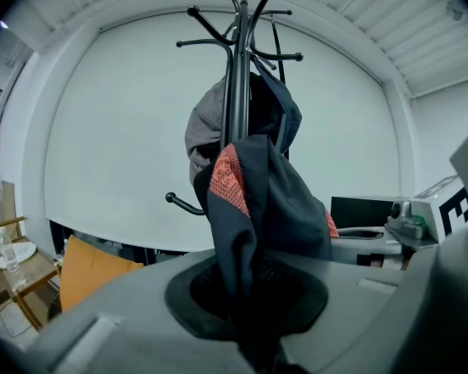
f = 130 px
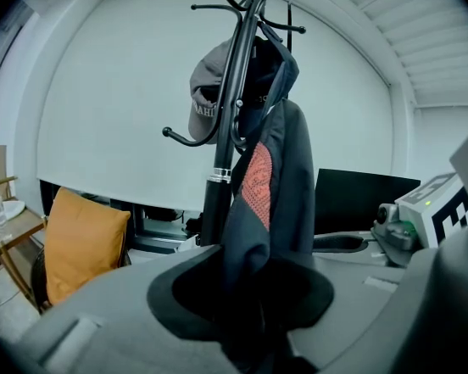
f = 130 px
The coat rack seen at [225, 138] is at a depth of 20.3 cm.
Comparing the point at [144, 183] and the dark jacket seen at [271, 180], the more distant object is the point at [144, 183].
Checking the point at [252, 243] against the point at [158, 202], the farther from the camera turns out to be the point at [158, 202].
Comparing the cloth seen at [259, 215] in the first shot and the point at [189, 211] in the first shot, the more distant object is the point at [189, 211] in the first shot.
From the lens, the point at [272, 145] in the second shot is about 9.9 cm away.
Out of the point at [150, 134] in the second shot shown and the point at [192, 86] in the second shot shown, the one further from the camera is the point at [150, 134] in the second shot shown.
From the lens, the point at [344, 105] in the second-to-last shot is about 66.3 cm away.
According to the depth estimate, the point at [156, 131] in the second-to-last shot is 52.8 cm from the camera.
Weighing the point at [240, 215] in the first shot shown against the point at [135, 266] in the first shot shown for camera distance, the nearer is the point at [240, 215] in the first shot shown.
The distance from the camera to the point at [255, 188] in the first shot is 9.7 cm.
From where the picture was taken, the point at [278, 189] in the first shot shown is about 10.2 cm away.
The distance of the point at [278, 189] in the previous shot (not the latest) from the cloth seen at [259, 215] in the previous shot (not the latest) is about 2.7 cm.
